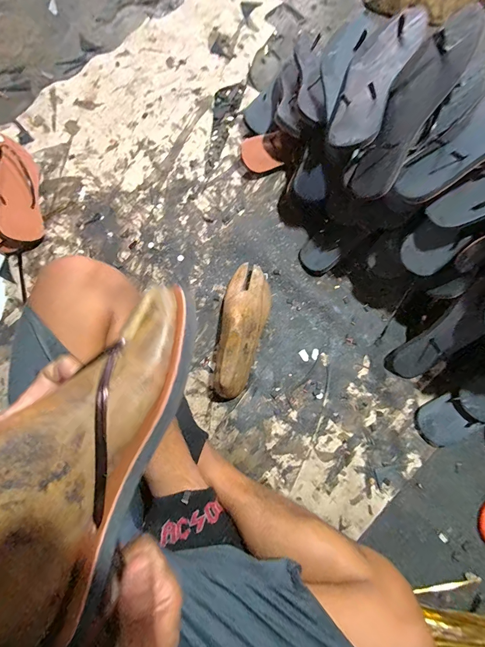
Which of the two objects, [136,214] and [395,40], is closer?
[395,40]

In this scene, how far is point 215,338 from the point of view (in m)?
0.600

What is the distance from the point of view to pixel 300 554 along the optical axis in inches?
15.96

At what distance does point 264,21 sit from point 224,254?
65.3cm

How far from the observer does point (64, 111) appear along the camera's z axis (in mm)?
704

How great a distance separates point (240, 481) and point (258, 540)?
76mm

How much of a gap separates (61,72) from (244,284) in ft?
2.222

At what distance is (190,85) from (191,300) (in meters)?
0.524

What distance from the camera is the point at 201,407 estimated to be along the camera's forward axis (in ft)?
1.847

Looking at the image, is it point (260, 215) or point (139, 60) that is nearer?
point (260, 215)

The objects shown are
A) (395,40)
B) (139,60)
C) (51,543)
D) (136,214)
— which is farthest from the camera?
(139,60)

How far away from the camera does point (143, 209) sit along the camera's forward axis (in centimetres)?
65.9

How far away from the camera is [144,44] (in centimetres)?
76.9

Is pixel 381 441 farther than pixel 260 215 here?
No

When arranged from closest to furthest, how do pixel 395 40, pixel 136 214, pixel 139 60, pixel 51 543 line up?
pixel 51 543, pixel 395 40, pixel 136 214, pixel 139 60

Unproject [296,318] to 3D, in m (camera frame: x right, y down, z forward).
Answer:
(0.104, -0.010, 0.611)

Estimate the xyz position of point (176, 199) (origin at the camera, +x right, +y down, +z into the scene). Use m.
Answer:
(-0.136, -0.255, 0.663)

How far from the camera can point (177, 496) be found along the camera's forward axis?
43.4cm

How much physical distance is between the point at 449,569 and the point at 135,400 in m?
0.597

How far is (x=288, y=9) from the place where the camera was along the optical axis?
2.706 feet

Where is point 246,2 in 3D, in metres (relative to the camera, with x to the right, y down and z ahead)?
(0.009, -0.819, 0.820)

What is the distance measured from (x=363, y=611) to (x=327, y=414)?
269mm

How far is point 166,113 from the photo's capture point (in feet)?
2.353
